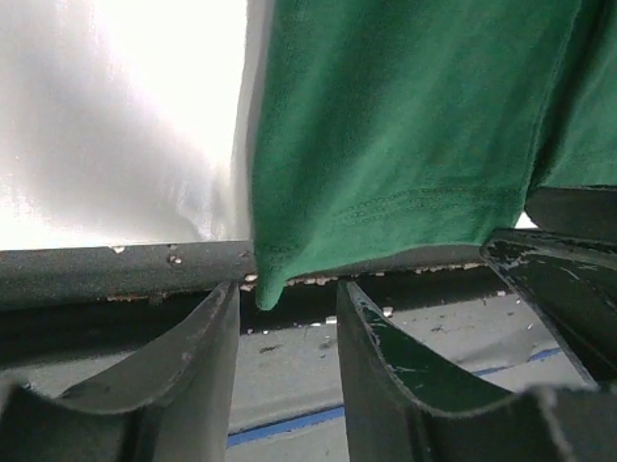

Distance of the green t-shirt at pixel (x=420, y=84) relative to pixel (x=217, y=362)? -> about 3.6 inches
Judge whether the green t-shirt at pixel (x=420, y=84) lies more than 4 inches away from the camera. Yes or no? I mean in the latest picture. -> yes
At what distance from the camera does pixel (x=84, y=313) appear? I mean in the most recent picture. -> about 6.3 inches
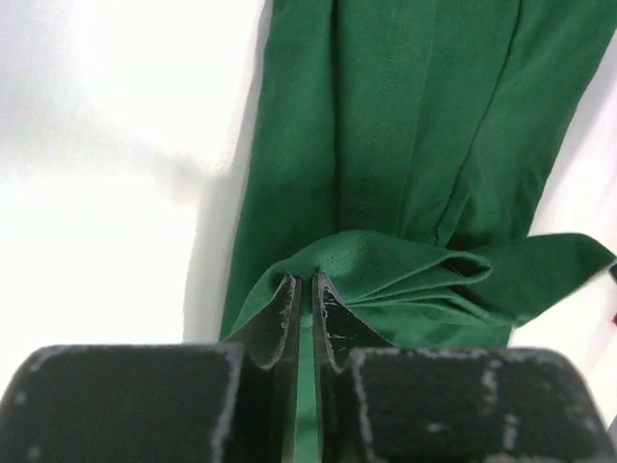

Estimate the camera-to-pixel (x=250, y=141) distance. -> about 6.8 inches
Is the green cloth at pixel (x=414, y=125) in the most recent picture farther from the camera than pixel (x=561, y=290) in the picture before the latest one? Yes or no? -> yes
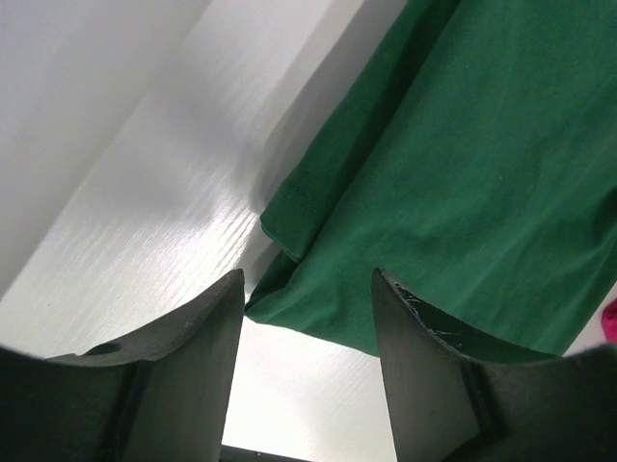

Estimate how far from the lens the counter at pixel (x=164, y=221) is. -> about 6.3 inches
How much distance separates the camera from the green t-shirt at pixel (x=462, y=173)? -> about 8.0 inches
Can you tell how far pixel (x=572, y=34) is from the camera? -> about 7.5 inches
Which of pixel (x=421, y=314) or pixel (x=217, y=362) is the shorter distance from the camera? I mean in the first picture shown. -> pixel (x=217, y=362)
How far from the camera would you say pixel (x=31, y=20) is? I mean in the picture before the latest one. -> about 5.0 inches
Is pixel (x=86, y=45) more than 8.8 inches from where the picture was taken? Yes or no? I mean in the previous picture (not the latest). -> no
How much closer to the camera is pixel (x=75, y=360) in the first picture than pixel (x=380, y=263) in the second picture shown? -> 0.9 inches
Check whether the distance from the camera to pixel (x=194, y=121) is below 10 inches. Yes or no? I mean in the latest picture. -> yes
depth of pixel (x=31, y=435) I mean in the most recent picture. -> about 1.7 inches
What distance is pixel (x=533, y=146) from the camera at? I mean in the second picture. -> about 10.4 inches
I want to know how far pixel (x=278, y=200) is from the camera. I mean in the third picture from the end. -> about 5.6 inches
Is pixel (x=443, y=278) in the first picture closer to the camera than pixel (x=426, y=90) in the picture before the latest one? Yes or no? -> no
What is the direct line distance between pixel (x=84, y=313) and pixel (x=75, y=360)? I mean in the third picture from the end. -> about 0.6 inches
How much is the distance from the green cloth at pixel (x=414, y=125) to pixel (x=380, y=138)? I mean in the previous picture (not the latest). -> about 0.9 inches
